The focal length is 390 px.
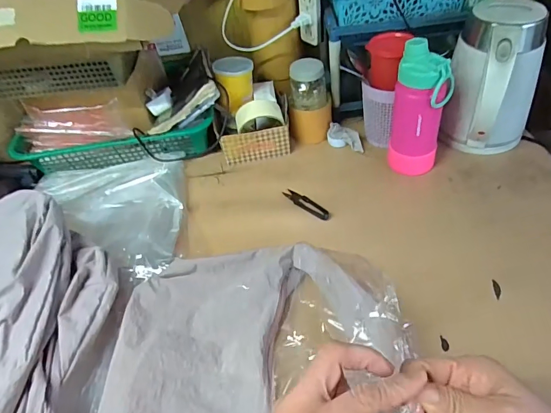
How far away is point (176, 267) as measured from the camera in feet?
1.727

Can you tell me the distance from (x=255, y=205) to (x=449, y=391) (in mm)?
432

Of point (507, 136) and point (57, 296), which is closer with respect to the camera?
point (57, 296)

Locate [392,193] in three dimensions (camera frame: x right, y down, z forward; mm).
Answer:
(189, -20, 609)

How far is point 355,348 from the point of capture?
0.835 feet

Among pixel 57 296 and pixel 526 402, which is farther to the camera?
pixel 57 296

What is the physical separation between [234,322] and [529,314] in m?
0.356

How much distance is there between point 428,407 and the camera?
24.7 cm

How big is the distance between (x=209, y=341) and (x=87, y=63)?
441 millimetres

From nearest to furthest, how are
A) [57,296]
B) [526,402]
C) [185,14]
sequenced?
1. [526,402]
2. [57,296]
3. [185,14]

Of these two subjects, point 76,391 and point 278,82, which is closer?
point 76,391

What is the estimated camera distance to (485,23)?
0.550m

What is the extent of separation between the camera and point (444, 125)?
2.188 ft

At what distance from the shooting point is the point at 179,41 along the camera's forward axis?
0.805 metres

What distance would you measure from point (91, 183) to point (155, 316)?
0.333m

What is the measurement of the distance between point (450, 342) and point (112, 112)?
2.055 ft

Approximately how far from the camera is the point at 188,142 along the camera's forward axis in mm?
715

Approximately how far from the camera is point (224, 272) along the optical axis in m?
0.519

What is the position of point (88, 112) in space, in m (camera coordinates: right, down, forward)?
(-0.314, -0.159, 0.680)

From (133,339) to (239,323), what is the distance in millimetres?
120

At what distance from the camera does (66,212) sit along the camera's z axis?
62.9cm

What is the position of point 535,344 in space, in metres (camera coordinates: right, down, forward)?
(0.299, 0.160, 0.427)

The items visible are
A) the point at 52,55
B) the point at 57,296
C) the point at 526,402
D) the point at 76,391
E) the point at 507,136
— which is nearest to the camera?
the point at 526,402
